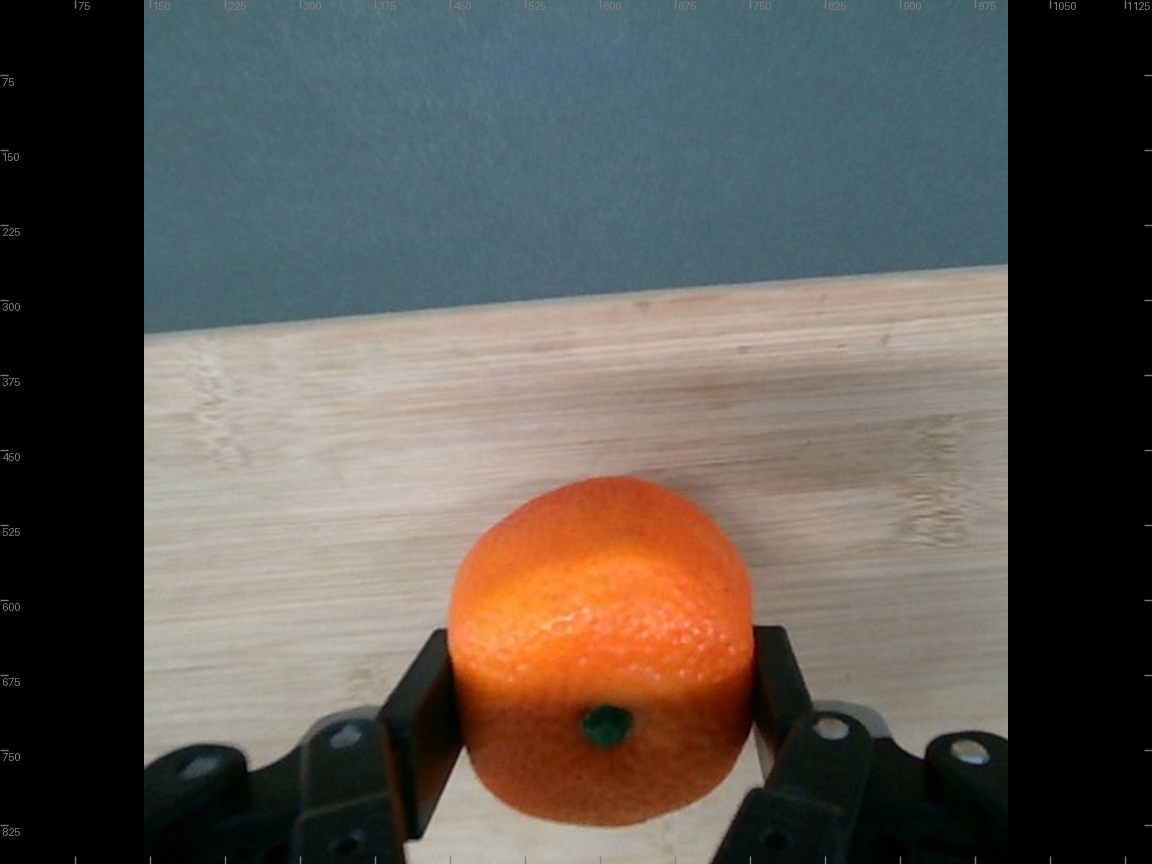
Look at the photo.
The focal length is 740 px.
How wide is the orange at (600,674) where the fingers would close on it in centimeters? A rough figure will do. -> 6 centimetres
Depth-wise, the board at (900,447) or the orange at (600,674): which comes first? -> The orange
